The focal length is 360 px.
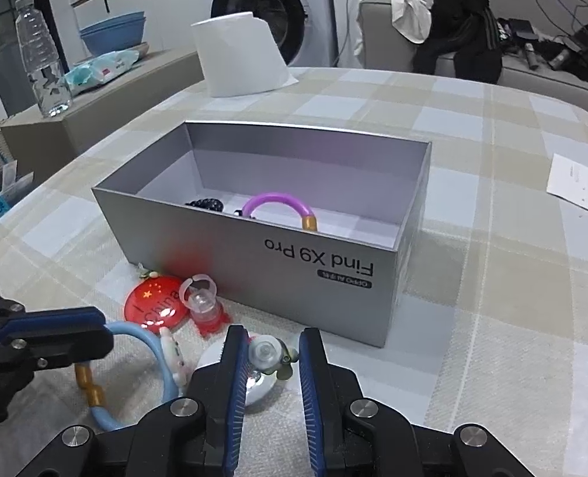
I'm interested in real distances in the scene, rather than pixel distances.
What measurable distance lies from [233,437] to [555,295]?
19.8cm

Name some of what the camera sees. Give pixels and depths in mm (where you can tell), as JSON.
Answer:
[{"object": "light blue bracelet", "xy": [163, 368]}, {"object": "small clear charm", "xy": [264, 354]}, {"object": "purple bracelet", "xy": [277, 204]}, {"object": "water bottle", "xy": [39, 55]}, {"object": "red round badge", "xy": [153, 307], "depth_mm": 193}, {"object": "white card", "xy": [571, 182], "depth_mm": 255}]

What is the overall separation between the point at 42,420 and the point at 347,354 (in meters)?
0.17

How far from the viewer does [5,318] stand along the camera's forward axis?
0.12m

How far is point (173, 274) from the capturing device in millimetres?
214

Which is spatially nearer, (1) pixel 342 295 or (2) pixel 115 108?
(1) pixel 342 295

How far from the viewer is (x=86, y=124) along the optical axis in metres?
0.47

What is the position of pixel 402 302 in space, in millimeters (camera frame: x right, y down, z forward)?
(59, 35, 187)

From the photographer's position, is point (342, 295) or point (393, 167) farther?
point (393, 167)

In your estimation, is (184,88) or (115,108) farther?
(184,88)

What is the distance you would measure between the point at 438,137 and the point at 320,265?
0.836 feet

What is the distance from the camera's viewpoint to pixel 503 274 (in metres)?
0.19

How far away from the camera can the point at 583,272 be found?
181 millimetres

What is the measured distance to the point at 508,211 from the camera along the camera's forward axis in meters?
0.23

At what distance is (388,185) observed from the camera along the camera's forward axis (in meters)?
0.22

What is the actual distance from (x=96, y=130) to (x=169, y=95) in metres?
0.17

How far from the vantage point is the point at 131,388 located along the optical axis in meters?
0.16

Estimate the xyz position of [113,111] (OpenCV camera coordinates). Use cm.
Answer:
(-28.9, -20.9, 50.4)
